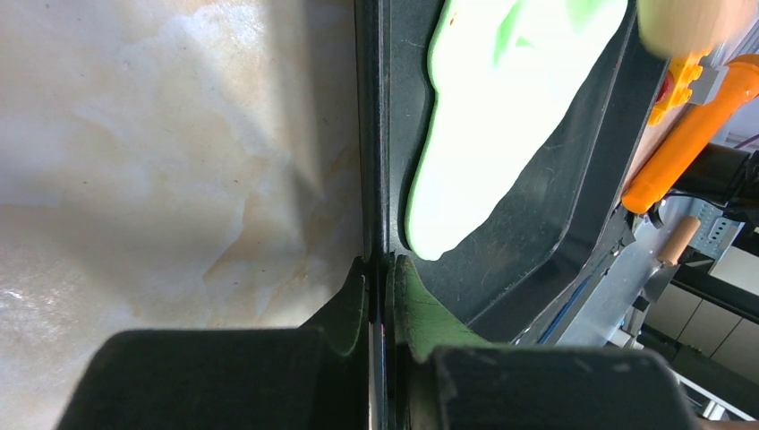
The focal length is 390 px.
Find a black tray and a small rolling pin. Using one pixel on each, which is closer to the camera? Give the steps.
Black tray: pixel (504, 281), depth: about 27.1 cm
Small rolling pin: pixel (686, 228), depth: about 73.8 cm
Comparison: 27.1 < 73.8
Closer to the camera: black tray
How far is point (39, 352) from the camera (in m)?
0.091
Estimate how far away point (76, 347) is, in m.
0.096
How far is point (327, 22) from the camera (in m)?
0.105
